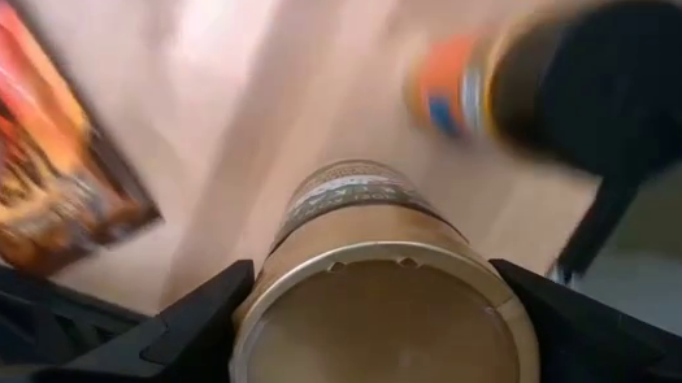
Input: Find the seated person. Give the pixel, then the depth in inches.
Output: seated person not found
Input: The spot at 452,325 is how far from the camera?
Output: 3.0 inches
